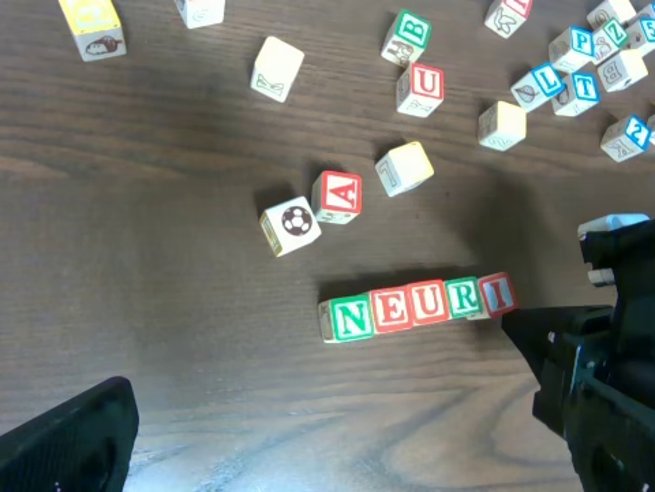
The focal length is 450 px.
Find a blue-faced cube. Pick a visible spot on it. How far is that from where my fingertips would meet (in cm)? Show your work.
Where the fingertips would meet: pixel (342, 404), depth ≈ 9.5 cm
Blue-faced cube: pixel (579, 97), depth ≈ 42.5 cm
Ahead = object depth - fingertip depth = 42.5 - 9.5 = 33.0 cm
Right of the fingertips ≈ 22.5 cm
Down from the fingertips ≈ -17.8 cm
Straight-line distance = √(ahead² + right² + down²) = √(33.0² + 22.5² + (-17.8)²) = 43.7 cm
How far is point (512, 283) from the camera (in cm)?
38.9
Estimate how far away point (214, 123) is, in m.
0.331
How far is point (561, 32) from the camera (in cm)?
48.2
